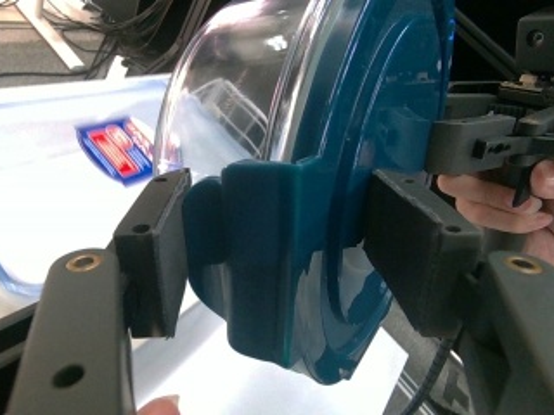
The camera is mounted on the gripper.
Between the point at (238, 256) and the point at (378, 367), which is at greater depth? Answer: The point at (378, 367)
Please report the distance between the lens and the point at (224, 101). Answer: 0.126m
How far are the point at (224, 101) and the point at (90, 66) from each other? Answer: 1.746m
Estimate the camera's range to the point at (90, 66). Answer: 1.574m
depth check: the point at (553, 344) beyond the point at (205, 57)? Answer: No
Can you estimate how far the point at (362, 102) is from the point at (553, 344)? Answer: 0.066m
